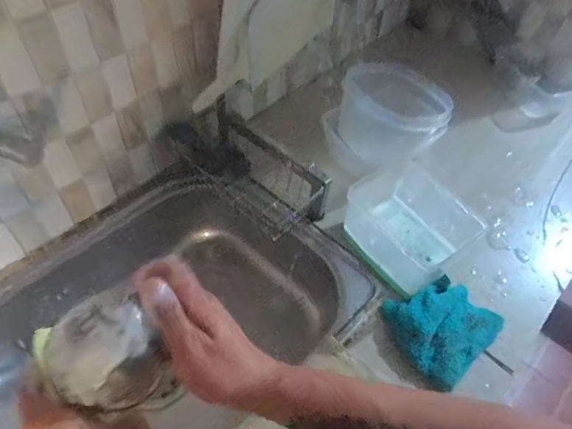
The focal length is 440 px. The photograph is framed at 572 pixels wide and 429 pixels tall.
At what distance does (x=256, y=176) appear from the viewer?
2.419 feet

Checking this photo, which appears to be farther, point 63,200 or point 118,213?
point 118,213

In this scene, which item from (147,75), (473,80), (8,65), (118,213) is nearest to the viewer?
(8,65)

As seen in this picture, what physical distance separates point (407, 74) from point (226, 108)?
12.72 inches

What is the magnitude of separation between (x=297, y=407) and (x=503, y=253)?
18.76 inches

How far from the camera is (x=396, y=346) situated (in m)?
0.564

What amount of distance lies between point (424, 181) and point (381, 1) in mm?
575

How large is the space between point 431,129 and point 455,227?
19.5cm

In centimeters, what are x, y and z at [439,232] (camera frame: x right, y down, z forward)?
(23.2, 2.7, 66.2)

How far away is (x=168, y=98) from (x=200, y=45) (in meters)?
0.093

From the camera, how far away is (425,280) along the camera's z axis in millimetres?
592

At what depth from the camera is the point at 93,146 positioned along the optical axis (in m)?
0.610

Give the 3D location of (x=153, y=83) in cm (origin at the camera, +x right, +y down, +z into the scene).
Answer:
(-19.0, -18.8, 62.9)

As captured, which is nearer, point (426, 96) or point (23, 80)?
point (23, 80)

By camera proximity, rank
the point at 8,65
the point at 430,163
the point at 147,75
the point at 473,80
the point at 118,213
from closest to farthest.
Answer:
the point at 8,65 → the point at 147,75 → the point at 118,213 → the point at 430,163 → the point at 473,80

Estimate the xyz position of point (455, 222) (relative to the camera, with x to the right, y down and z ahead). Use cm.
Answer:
(24.8, 1.2, 64.1)

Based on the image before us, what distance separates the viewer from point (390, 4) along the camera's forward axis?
1033mm

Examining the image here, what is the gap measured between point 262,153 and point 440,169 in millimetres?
362

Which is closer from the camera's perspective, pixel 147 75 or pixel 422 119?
pixel 147 75

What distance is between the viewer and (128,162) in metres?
0.673

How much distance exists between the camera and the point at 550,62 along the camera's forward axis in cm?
104.7

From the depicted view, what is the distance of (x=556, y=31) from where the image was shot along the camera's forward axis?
3.258ft

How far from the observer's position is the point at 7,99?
1.605ft
